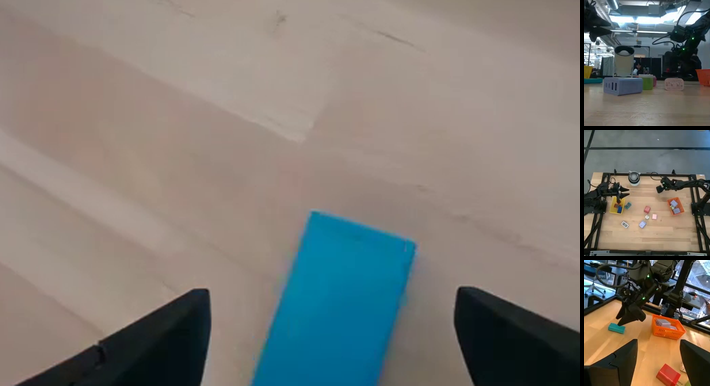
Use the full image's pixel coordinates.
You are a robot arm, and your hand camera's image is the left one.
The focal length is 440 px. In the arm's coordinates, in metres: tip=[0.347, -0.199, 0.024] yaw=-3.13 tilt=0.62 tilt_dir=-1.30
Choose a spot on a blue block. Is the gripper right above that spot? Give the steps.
Blue block: at (334, 326)
Where the gripper would land: (345, 314)
Error right in the image ~ -0.003 m
Error up in the image ~ -0.004 m
Image right, in the arm's axes = (cos(yaw), sin(yaw)) = (cos(-3.13), sin(-3.13)) = (-1.000, -0.012)
Image up, in the arm's axes = (-sin(yaw), cos(yaw)) = (0.012, -1.000)
Move = error right * image right + error up * image up = -0.003 * (-1.000, -0.012) + (-0.004) * (0.012, -1.000) = (0.003, 0.004) m
New position = tip + move = (0.347, -0.199) + (0.003, 0.004) = (0.350, -0.195) m
Length of the move = sqrt(0.003**2 + 0.004**2) = 0.005 m
Lined up (within 0.02 m)? 0.005 < 0.02, so yes
